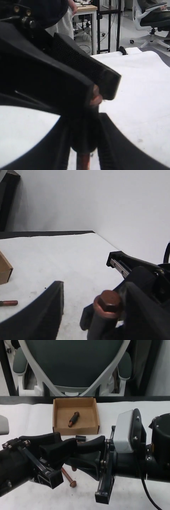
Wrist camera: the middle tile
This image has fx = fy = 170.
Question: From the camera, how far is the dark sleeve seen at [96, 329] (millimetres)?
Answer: 118 mm

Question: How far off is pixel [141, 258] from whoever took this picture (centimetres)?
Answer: 74.9 cm

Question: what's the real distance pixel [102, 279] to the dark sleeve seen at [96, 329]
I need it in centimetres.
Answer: 44.5 cm

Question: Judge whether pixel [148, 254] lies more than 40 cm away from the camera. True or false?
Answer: true

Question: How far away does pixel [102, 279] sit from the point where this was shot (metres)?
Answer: 0.560 m

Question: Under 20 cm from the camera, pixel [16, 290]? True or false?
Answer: false

